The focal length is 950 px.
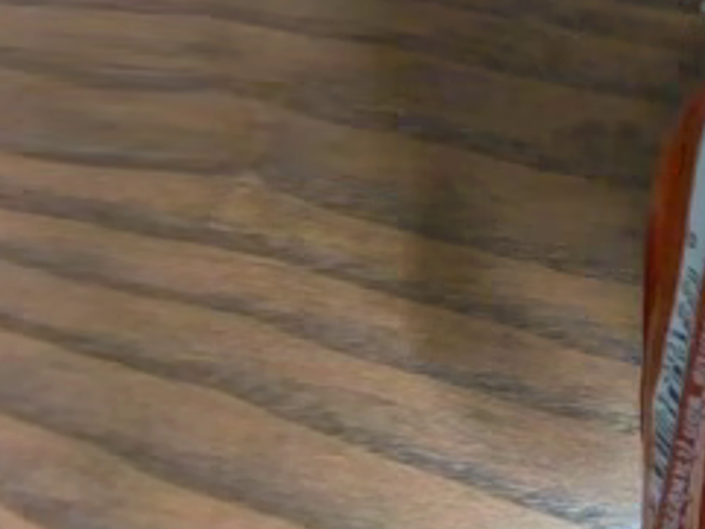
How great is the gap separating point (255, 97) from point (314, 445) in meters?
0.052

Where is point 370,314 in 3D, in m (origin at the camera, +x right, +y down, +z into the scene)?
(0.003, 0.007, 0.139)

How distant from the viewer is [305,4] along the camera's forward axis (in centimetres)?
14.1

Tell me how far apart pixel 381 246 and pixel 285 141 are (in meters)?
0.021

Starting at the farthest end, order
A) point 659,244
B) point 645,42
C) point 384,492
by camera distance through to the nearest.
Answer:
1. point 384,492
2. point 645,42
3. point 659,244

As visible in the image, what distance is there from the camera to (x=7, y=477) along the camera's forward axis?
0.575 feet

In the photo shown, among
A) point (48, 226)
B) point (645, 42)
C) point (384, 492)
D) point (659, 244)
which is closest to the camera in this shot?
point (659, 244)

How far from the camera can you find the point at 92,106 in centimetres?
16.0

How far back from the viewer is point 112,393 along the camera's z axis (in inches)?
6.41

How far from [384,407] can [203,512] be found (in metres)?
0.037

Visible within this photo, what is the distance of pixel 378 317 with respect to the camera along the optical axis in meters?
0.139

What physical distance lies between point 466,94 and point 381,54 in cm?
1.4

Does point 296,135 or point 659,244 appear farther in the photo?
point 296,135

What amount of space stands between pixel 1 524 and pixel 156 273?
5.6cm

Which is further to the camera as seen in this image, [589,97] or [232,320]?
[232,320]

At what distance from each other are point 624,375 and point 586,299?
0.011 m

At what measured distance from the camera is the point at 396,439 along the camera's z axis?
0.139 meters

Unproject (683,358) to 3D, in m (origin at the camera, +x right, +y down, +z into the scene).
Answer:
(0.029, 0.008, 0.081)

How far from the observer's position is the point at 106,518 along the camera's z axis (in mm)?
166

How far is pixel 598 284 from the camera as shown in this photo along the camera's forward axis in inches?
4.81

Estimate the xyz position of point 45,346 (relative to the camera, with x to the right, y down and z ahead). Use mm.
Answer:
(-48, 14, 169)

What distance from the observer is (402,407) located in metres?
0.138

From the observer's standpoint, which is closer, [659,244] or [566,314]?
[659,244]
